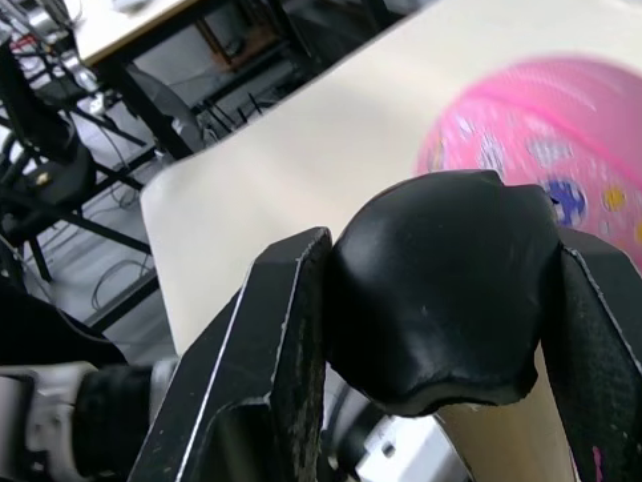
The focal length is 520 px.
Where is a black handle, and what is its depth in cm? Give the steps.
Position in the image: (433, 292)
Opposite edges: (324, 294), (557, 294)
Apparent size = 557 - 324 = 233 px
Real size ≈ 3.8 cm
Distance from the camera = focal length * real size / apparent size = 520 * 3.8 / 233 = 8.5 cm
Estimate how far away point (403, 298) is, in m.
0.078
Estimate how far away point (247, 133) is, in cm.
73.9
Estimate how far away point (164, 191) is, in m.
0.712
